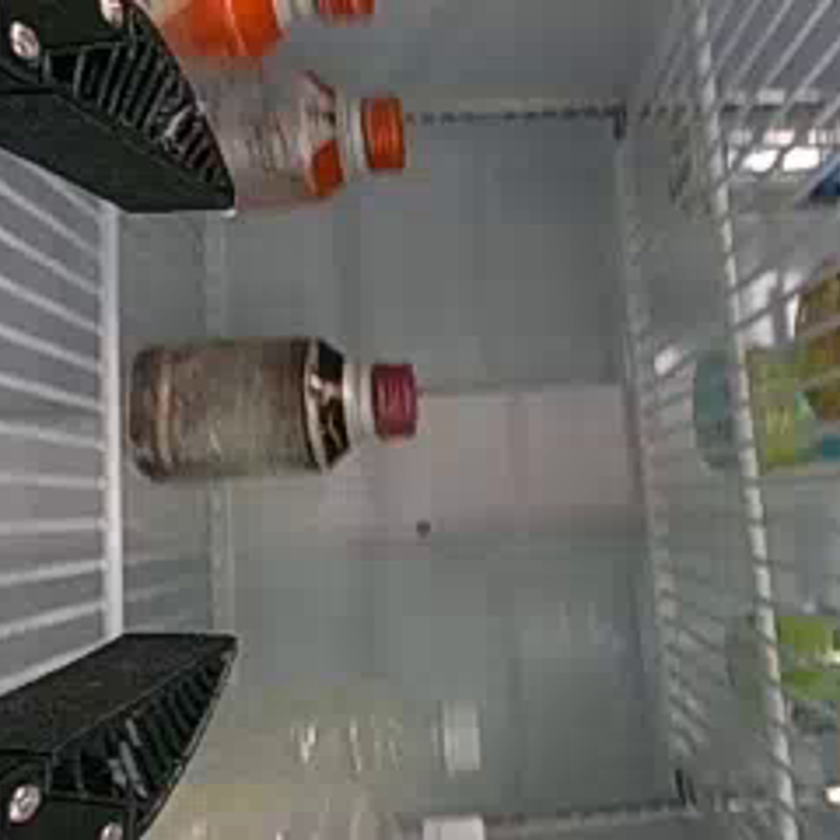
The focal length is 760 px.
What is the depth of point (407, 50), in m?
0.44
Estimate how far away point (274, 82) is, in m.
0.36
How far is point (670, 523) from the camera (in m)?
0.48
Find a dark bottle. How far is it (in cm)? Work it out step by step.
Location: (243, 404)
Opposite edges: (131, 407), (414, 407)
Size in pixels = 414 - 131 = 283 px
True size: about 12.5 cm
Distance from the camera = focal length * true size / size in pixels = 760 * 12.5 / 283 = 33.6 cm
